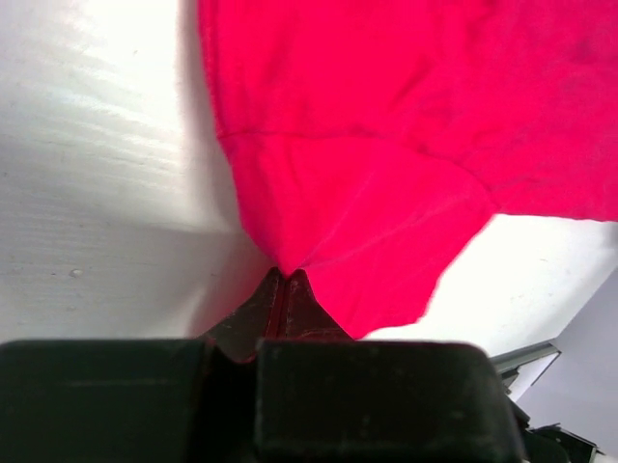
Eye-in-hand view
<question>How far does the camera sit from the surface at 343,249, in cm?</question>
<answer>18.9 centimetres</answer>
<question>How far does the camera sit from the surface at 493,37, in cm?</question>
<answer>17.6 centimetres</answer>
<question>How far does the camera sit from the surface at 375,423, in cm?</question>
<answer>3.0 centimetres</answer>
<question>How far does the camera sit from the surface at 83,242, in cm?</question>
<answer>12.9 centimetres</answer>
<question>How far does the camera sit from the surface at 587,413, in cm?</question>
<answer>69.7 centimetres</answer>
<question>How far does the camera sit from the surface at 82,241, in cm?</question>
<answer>12.8 centimetres</answer>
